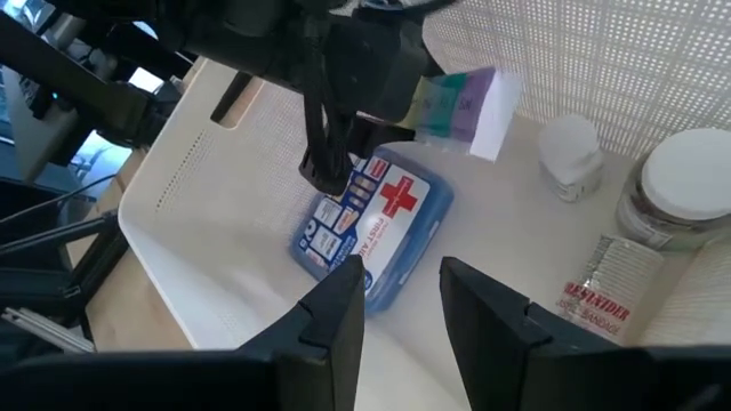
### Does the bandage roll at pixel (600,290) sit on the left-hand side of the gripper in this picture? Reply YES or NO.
NO

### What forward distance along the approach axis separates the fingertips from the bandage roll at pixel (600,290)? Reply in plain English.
Only counting the approach direction, the bandage roll at pixel (600,290) is forward of the fingertip plane by 139 mm.

